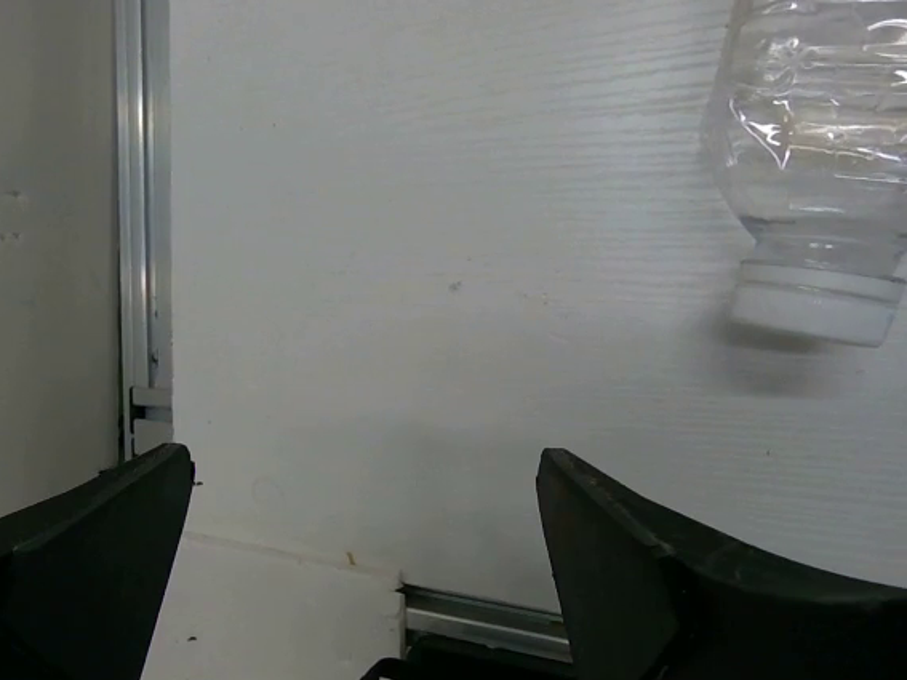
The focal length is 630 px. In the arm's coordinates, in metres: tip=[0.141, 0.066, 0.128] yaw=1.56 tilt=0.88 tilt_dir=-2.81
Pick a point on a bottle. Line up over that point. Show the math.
Bottle: at (805, 120)
Going straight down, the gripper lands at: (485, 410)
Error right in the image ≈ 0.104 m
Error up in the image ≈ 0.095 m
Image right, in the arm's axes = (cos(yaw), sin(yaw)) = (cos(1.56), sin(1.56)) = (0.011, 1.000)
Image up, in the arm's axes = (-sin(yaw), cos(yaw)) = (-1.000, 0.011)
Move = error right × image right + error up × image up = 0.104 × (0.011, 1.000) + 0.095 × (-1.000, 0.011) = (-0.094, 0.105) m
Goal = tip + move = (0.141, 0.066) + (-0.094, 0.105) = (0.047, 0.171) m
Length of the move = √((-0.094)² + 0.105²) = 0.141 m
Already lined up (within 0.02 m)? 0.141 ≥ 0.02, so no
